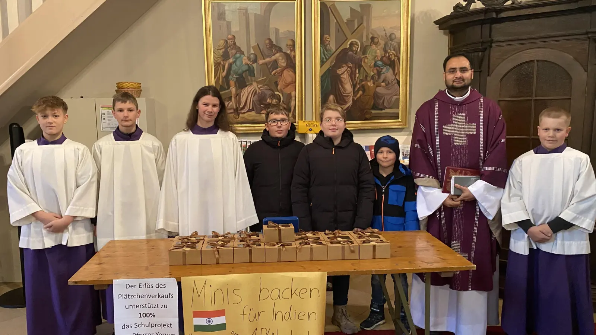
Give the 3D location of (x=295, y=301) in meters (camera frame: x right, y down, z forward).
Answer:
(-0.01, 0.71, 2.22)

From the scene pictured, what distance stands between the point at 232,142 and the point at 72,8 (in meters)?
1.93

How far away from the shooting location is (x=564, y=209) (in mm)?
2863

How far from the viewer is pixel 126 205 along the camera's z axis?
3211 millimetres

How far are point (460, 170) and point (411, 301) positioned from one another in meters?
1.09

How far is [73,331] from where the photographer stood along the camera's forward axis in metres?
3.13

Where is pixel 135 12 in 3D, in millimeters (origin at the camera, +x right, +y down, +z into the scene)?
(-1721, -1642, 4457)

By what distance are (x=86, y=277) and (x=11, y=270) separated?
338 cm

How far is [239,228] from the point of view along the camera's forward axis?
3.29 meters

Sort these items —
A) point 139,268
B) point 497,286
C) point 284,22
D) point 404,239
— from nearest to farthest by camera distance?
point 139,268
point 404,239
point 497,286
point 284,22

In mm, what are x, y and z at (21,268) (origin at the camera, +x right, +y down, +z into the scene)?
(-2585, 947, 3932)

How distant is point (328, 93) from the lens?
4809 mm

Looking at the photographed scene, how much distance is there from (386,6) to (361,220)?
2779mm

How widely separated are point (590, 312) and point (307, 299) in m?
2.13

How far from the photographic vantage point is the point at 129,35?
462 cm

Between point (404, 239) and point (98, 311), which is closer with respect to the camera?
point (404, 239)

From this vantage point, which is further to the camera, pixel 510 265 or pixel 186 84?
pixel 186 84

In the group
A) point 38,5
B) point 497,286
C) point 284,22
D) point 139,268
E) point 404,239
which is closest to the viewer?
point 139,268

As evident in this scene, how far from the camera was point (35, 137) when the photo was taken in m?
4.61

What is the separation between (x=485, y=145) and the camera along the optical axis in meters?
3.08

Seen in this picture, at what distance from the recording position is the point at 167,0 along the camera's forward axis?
4.64 m

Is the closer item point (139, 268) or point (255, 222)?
point (139, 268)

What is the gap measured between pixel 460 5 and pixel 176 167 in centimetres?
317
